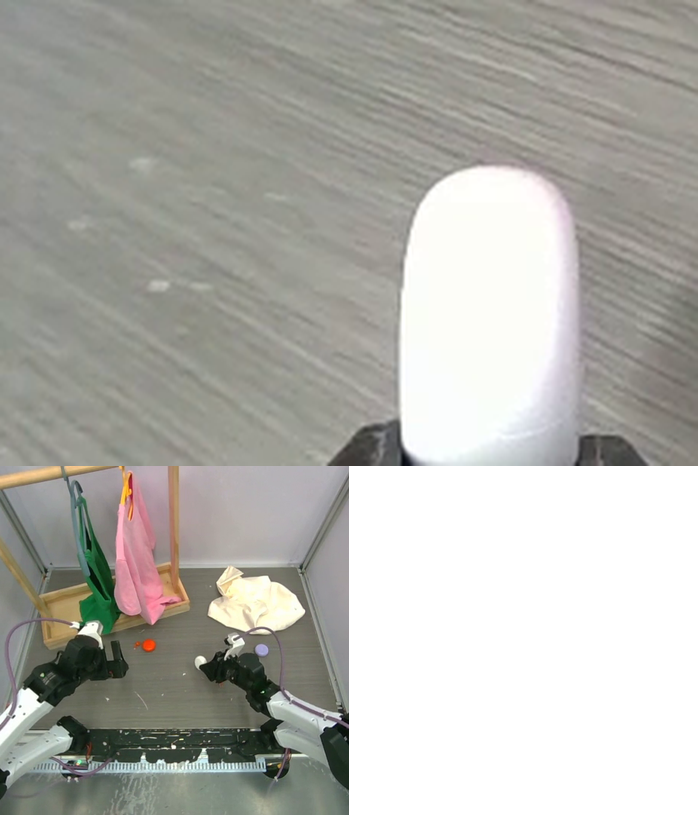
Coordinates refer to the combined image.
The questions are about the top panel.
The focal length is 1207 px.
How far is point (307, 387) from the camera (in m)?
0.255
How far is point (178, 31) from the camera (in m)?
0.302
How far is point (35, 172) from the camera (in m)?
0.312
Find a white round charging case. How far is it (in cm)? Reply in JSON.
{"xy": [491, 335], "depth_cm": 13.0}
